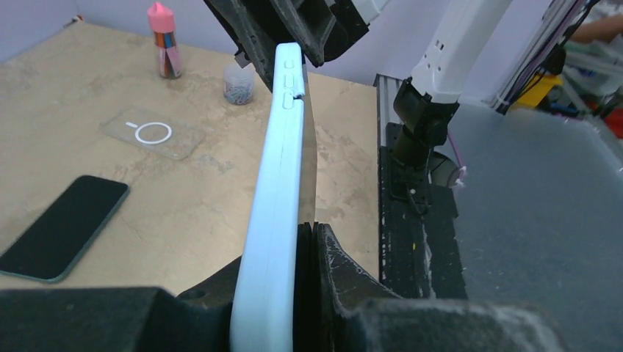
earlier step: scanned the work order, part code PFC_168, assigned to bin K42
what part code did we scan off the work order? PFC_168
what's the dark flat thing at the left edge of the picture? a black phone
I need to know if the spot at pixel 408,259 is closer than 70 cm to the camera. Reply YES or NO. YES
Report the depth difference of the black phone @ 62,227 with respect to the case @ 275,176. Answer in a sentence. From the viewpoint, the black phone @ 62,227 is farther than the case @ 275,176 by approximately 28.9 cm.
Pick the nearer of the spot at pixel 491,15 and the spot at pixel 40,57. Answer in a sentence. Looking at the spot at pixel 491,15 and the spot at pixel 40,57, what sits nearer the lens is the spot at pixel 491,15.
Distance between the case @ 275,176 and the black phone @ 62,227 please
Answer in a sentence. Going straight from the case @ 275,176 to the black phone @ 62,227 covers 41.3 cm.
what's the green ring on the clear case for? the ring is white, not green
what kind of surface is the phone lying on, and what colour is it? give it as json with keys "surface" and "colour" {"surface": "table", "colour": "tan"}
